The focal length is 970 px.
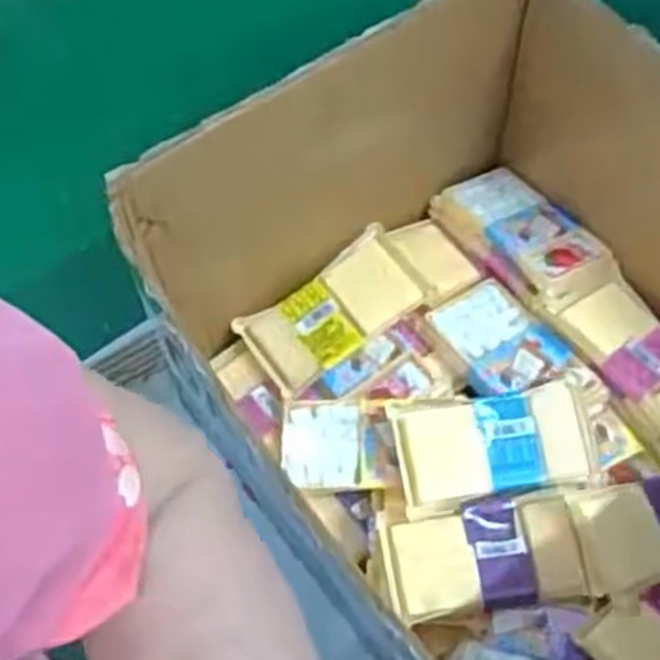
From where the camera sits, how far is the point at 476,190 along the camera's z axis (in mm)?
788

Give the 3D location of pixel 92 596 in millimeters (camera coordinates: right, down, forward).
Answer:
(-63, 71, 256)

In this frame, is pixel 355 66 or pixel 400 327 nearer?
pixel 355 66

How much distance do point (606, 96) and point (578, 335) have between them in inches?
6.65

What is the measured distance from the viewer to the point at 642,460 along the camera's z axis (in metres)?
0.693

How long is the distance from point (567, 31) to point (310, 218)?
0.221 m

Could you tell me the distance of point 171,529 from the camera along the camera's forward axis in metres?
0.271

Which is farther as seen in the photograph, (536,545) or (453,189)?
(453,189)

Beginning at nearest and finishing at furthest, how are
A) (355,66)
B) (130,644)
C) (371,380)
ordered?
(130,644), (355,66), (371,380)

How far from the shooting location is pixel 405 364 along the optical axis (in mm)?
733

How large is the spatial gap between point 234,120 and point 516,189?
27.2 centimetres

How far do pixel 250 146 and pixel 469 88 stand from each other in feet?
0.615

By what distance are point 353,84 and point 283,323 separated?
0.618ft

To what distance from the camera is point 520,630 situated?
622 millimetres

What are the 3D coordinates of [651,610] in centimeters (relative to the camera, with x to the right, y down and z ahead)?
(21.0, 18.3, 62.3)

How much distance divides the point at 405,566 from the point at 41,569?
45.2 cm

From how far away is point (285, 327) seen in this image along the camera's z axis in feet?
2.437

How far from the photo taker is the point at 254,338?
2.437 feet

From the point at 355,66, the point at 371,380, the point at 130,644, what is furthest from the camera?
the point at 371,380

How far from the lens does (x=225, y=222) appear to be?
670 millimetres

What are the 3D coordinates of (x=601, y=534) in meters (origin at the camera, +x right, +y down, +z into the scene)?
(0.183, 0.138, 0.645)

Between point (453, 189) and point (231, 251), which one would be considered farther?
point (453, 189)

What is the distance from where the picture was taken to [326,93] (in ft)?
2.105
